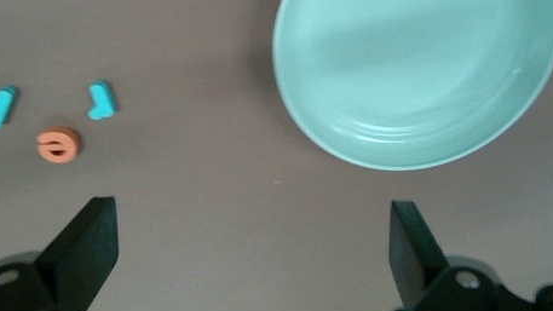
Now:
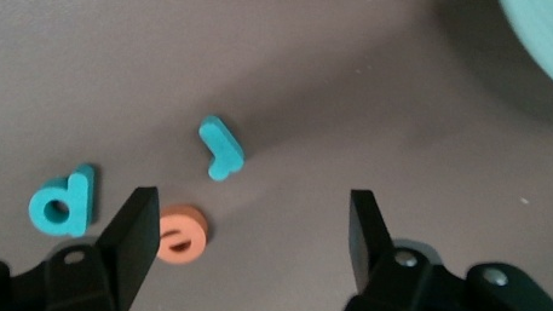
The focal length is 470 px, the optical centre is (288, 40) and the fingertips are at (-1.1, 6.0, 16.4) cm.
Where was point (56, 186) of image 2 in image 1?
out of view
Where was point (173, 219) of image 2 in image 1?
[58, 135]
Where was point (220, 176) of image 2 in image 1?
[96, 117]
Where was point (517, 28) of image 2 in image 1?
[280, 92]
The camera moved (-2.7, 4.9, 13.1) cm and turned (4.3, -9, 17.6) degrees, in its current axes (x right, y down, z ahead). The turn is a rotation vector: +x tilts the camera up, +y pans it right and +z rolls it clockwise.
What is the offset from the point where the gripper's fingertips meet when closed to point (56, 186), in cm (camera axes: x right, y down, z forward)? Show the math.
Same point in image 1: out of view, so can't triangulate
Depth by eye ≈ 19.9 cm
Right of the camera = (x − centre x) × depth ÷ focal length = (56 − 288) × 19.9 ÷ 470 = -9.8 cm
Down from the camera = (y − centre y) × depth ÷ focal length = (186 − 40) × 19.9 ÷ 470 = 6.2 cm
Offset = (right, down, depth) − fingertips = (-9.8, 6.2, 19.9) − (-1.1, 6.0, 16.4) = (-8.7, 0.2, 3.5) cm
Would the fingertips close on that exact spot? no
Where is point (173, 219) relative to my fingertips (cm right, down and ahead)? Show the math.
Same point in image 1: (58, 135)
Lens distortion: small
With the camera's turn undone = (58, 135) rotated by (-4.3, 9, -17.6) degrees = (181, 218)
Disparity in x = 181 − 173 = 8 px, too small to triangulate
Depth by eye ≈ 20.6 cm
Right of the camera = (x − centre x) × depth ÷ focal length = (173 − 288) × 20.6 ÷ 470 = -5.0 cm
Down from the camera = (y − centre y) × depth ÷ focal length = (219 − 40) × 20.6 ÷ 470 = 7.8 cm
Offset = (right, down, depth) − fingertips = (-5.0, 7.8, 20.6) − (-1.1, 6.0, 16.4) = (-3.9, 1.8, 4.2) cm
Would the fingertips close on that exact spot? no
